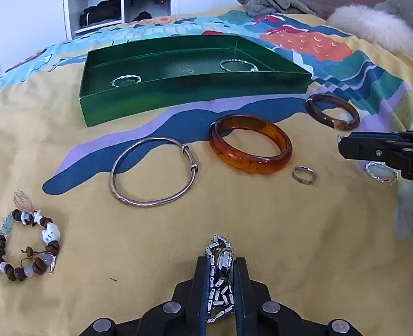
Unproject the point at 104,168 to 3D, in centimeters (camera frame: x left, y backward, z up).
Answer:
(8.3, -17.2, 0.2)

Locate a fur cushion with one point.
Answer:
[377,32]

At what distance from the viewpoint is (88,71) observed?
0.30 metres

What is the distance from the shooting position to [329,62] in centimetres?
37.9

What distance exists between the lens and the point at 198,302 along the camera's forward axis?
2.98 inches

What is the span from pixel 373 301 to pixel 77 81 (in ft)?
1.45

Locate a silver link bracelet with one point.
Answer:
(220, 277)

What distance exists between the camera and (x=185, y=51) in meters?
0.40

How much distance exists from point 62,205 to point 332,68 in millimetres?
471

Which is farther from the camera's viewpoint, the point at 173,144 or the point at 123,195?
the point at 173,144

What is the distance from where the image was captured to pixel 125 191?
15.8cm

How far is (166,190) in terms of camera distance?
160 millimetres

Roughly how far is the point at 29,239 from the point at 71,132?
11.9 centimetres

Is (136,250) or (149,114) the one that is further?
(149,114)

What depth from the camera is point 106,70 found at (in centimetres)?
32.6

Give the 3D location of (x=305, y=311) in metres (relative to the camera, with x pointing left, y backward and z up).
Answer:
(-0.055, -0.098, -0.078)

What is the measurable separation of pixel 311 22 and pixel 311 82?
0.47 meters

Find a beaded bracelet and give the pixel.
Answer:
(27, 248)

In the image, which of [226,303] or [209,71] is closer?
[226,303]

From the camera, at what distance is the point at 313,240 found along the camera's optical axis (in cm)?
13.1
